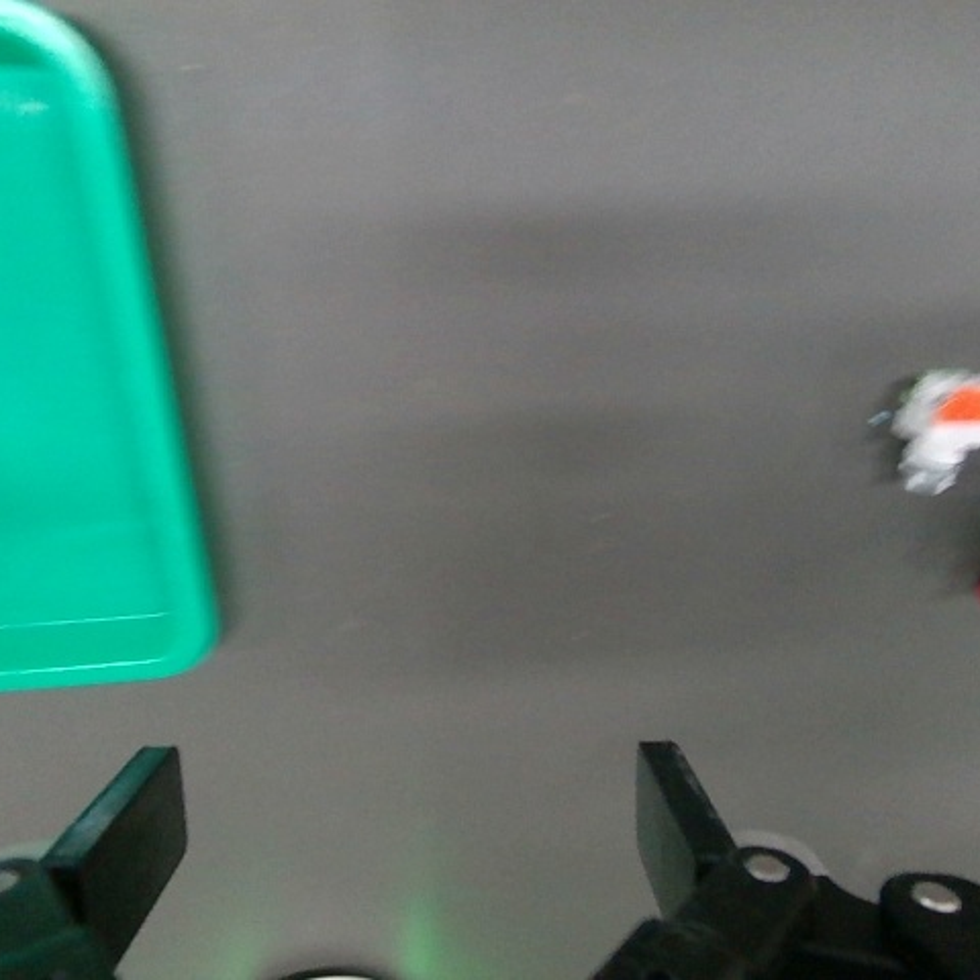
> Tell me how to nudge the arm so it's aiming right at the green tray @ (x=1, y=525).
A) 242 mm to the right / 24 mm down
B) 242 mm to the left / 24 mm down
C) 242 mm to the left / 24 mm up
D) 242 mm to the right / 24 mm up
C)
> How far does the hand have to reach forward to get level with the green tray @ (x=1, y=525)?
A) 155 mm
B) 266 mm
B)
